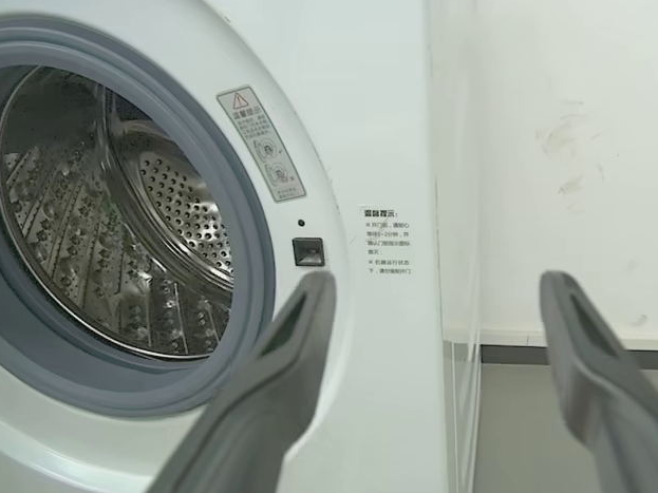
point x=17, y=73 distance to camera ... 50.6 centimetres
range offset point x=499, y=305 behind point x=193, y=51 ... 63.2 centimetres
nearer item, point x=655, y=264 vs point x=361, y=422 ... point x=361, y=422
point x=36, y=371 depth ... 54.1 centimetres
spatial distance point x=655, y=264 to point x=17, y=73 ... 94.3 centimetres
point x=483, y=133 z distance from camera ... 87.3 centimetres
